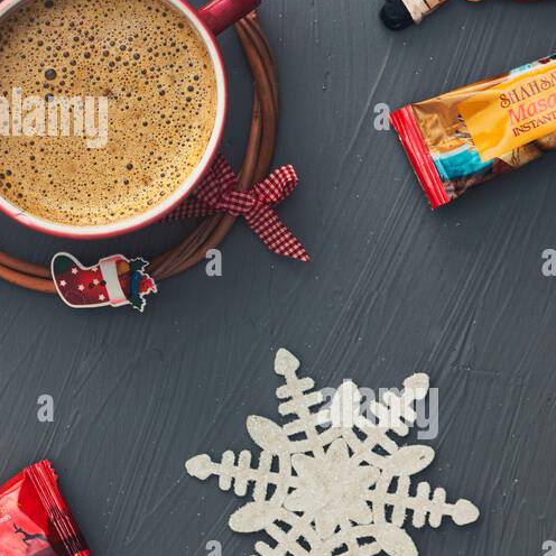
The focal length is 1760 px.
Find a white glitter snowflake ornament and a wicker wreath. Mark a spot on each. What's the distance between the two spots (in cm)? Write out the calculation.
White glitter snowflake ornament: at (330, 487), depth: about 58.7 cm
Wicker wreath: at (247, 40), depth: about 58.3 cm
Gap in the image plane: about 15.2 cm
Depth gap = 58.7 - 58.3 = 0.4 cm
Straight-line distance = sqrt(gap in the image plane^2 + depth gap^2) = sqrt(15.2^2 + 0.4^2) = 15.2 cm
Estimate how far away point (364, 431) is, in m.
0.59
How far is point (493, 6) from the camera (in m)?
0.59
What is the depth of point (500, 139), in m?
0.58
